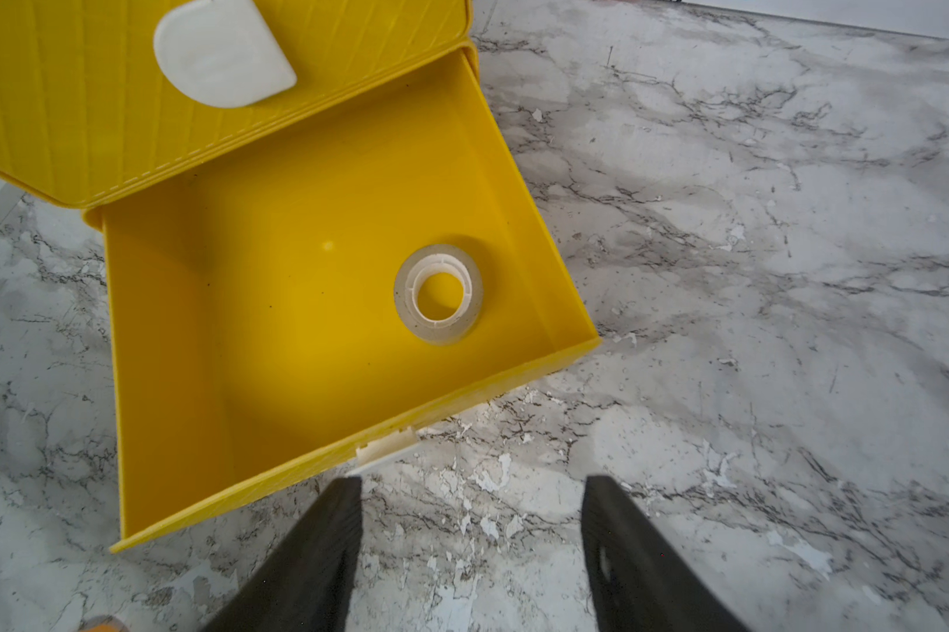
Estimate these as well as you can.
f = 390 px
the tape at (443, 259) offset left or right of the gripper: Left by 1 cm
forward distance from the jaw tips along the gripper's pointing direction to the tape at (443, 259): 12 cm
